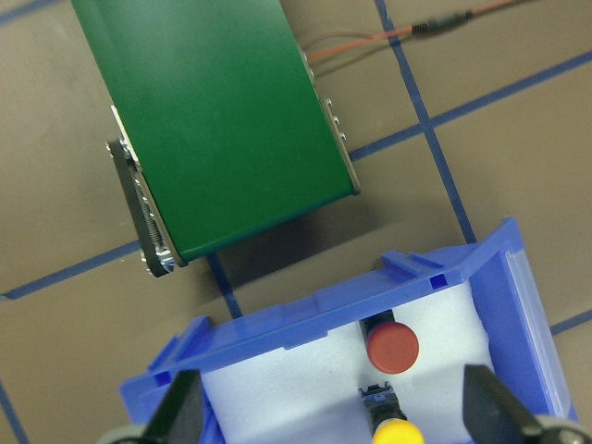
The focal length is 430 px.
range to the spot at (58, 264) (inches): 16.1
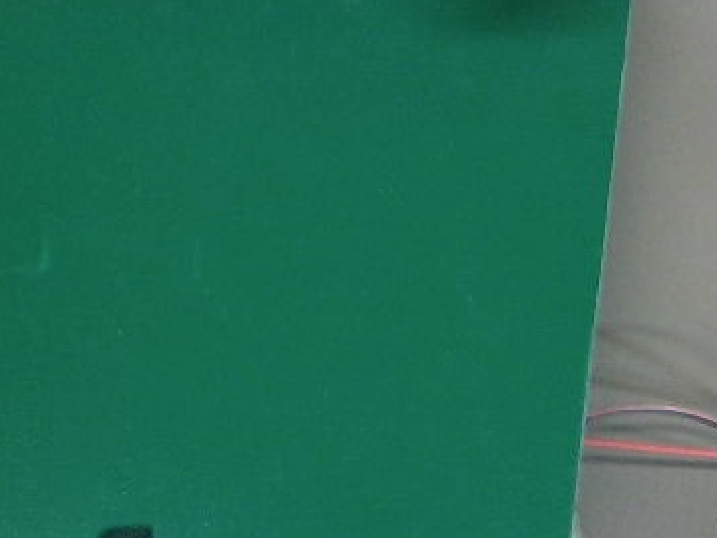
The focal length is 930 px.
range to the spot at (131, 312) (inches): 8.7
